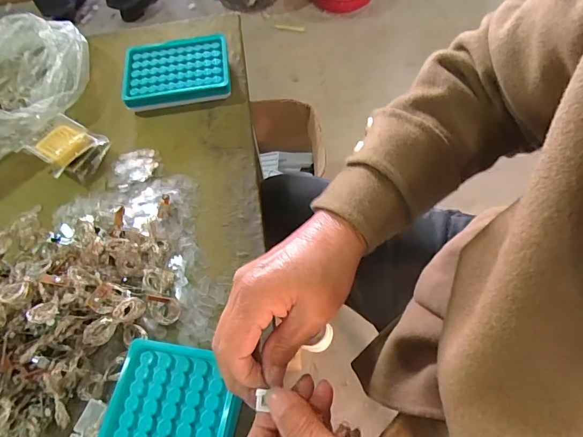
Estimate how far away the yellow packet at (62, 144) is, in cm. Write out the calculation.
Opposite edges: (47, 124), (96, 170)
Actual size ≈ 7.8 cm
Apparent size = √((96 - 47)² + (170 - 124)²) = 67 px
Focal length ≈ 400 px
Depth = focal length × actual size / apparent size = 400 × 7.8 / 67 = 46.6 cm
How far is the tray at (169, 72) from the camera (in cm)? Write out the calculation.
Opposite edges: (122, 83), (229, 67)
Actual size ≈ 13.9 cm
Apparent size = √((229 - 122)² + (83 - 67)²) = 108 px
Depth = focal length × actual size / apparent size = 400 × 13.9 / 108 = 51.5 cm
